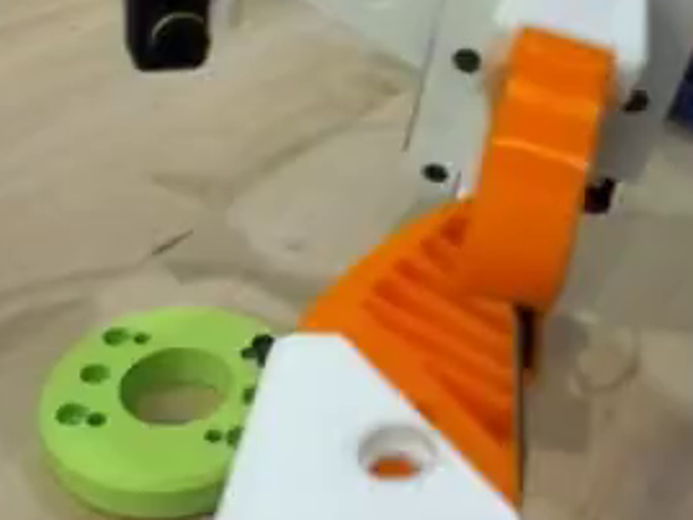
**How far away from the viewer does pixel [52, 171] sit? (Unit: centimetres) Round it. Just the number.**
47

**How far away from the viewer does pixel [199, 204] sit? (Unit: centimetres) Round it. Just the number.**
46

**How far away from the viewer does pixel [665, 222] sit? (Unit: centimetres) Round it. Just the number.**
46

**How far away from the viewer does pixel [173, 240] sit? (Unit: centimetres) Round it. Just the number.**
44

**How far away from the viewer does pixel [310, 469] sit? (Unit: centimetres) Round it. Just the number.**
9

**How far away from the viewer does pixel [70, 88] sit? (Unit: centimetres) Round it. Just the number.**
54

